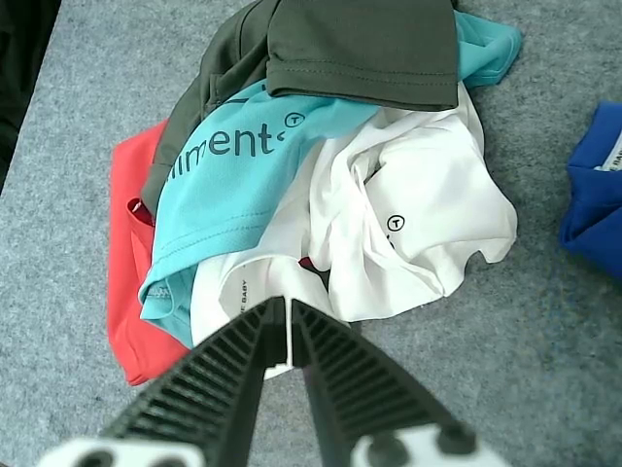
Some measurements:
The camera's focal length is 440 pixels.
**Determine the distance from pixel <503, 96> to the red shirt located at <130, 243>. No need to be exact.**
roughly 11 inches

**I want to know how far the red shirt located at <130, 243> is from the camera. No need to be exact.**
12 inches or so.

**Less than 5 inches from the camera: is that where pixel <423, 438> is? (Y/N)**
Y

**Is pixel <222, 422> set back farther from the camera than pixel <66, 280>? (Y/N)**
N

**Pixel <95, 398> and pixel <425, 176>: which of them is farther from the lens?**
I'd go with pixel <95, 398>.

